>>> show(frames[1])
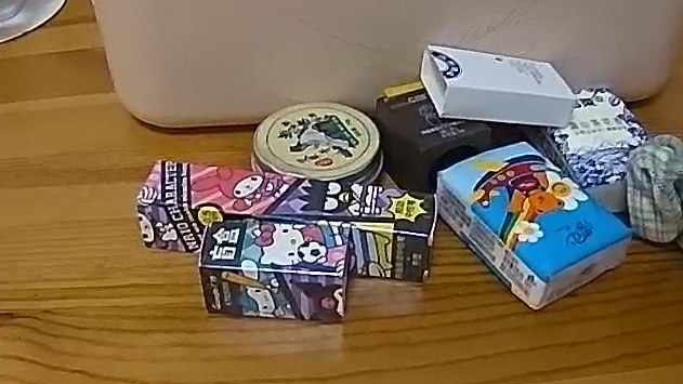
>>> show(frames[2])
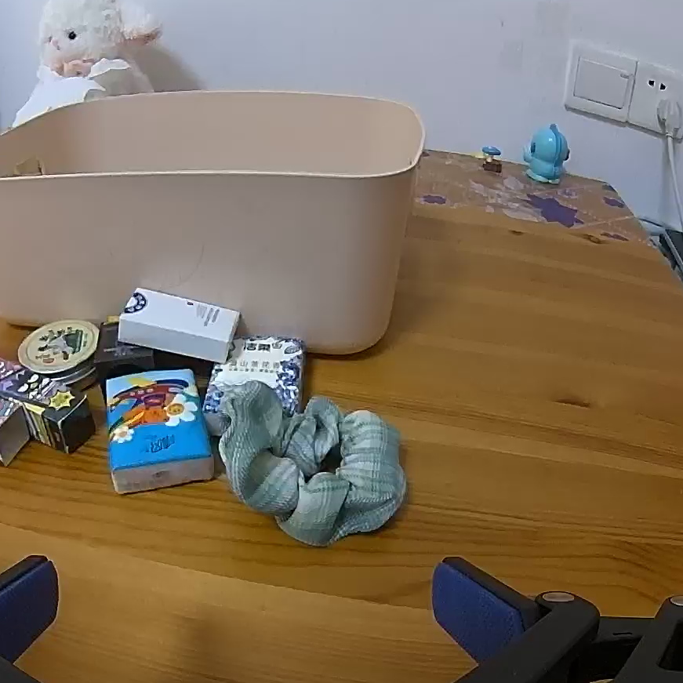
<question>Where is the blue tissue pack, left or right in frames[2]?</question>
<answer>Left.</answer>
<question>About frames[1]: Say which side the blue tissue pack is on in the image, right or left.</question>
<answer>Right.</answer>
